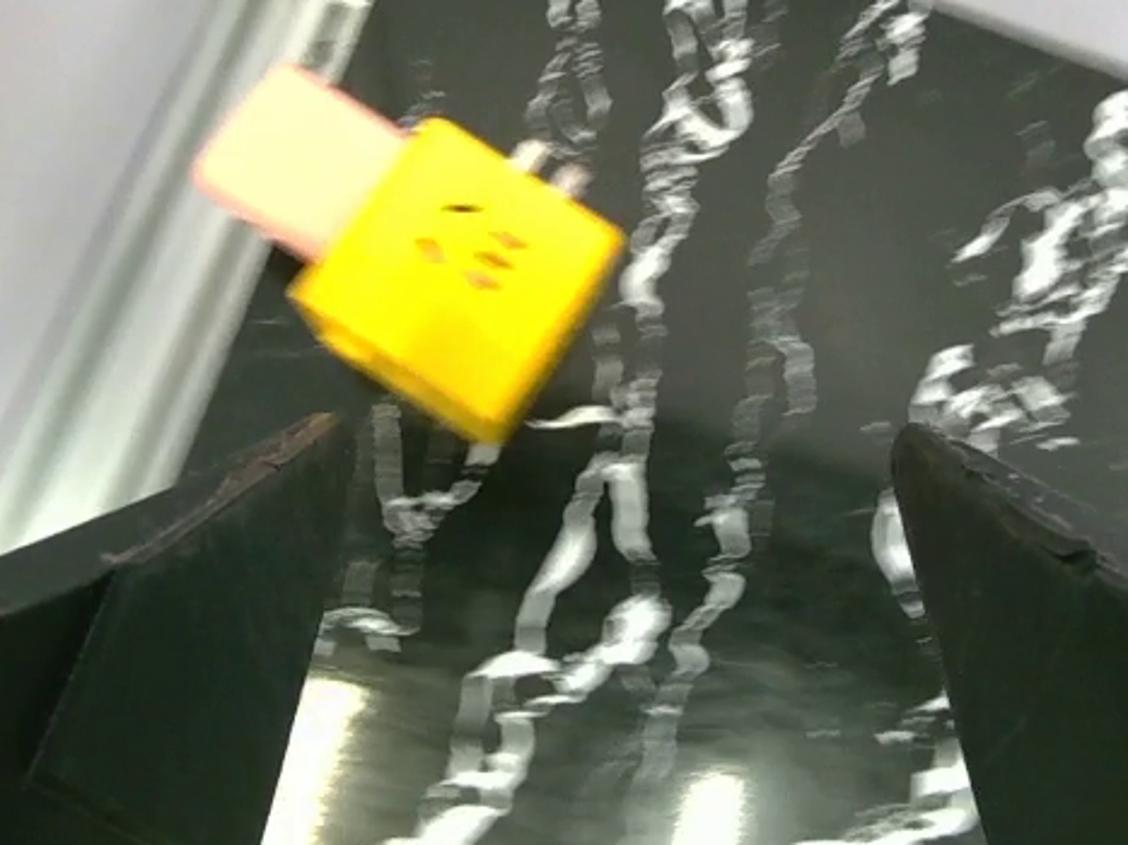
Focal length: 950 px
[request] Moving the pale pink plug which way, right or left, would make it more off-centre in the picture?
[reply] left
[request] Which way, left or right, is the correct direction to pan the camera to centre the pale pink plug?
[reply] left
